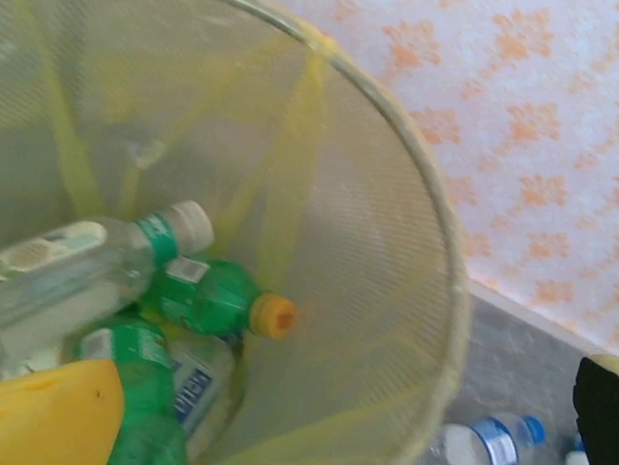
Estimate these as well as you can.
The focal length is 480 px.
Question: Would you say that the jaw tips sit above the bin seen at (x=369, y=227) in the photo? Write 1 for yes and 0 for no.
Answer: 0

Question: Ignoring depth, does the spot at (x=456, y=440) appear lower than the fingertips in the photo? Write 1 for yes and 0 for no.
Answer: 1

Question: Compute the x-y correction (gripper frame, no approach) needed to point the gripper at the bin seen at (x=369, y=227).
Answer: right 14 mm and down 62 mm

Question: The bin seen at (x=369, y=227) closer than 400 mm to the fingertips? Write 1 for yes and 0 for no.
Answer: 1

